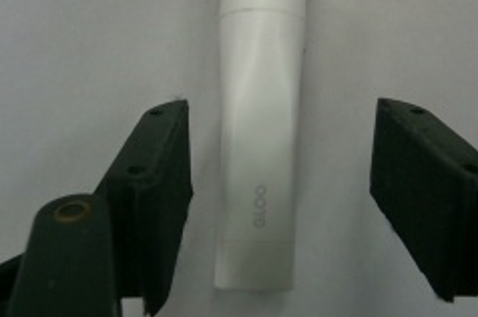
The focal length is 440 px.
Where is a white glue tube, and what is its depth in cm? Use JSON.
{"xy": [260, 123], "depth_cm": 10.8}
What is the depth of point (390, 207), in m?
0.091
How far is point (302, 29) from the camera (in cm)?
11.8
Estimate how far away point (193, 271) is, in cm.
12.2
